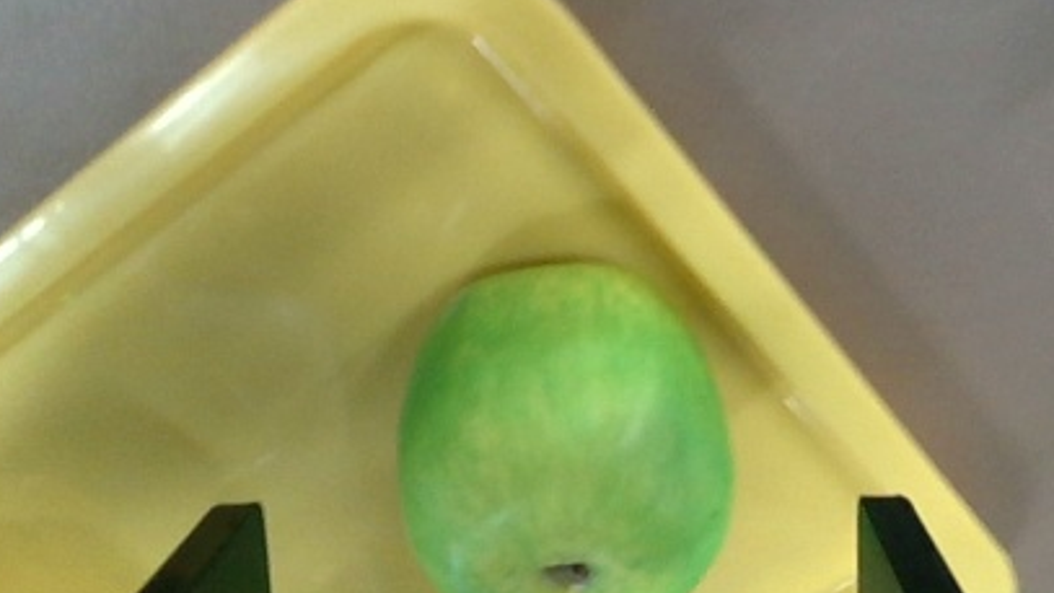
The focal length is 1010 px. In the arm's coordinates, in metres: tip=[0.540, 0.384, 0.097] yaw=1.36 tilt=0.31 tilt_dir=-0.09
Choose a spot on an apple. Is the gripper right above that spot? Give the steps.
Apple: pixel (565, 449)
Where the gripper would land: (565, 340)
Error right in the image: about 0.000 m
Error up in the image: about -0.014 m
Image right, in the arm's axes = (cos(yaw), sin(yaw)) = (cos(1.36), sin(1.36)) = (0.209, 0.978)
Image up, in the arm's axes = (-sin(yaw), cos(yaw)) = (-0.978, 0.209)
Move = error right * image right + error up * image up = 0.000 * (0.209, 0.978) + (-0.014) * (-0.978, 0.209) = (0.014, -0.003) m
Goal = tip + move = (0.540, 0.384) + (0.014, -0.003) = (0.554, 0.381) m
Distance to move = sqrt(0.014^2 + (-0.003)^2) = 0.014 m
Lined up (within 0.02 m)? 0.014 < 0.02, so yes
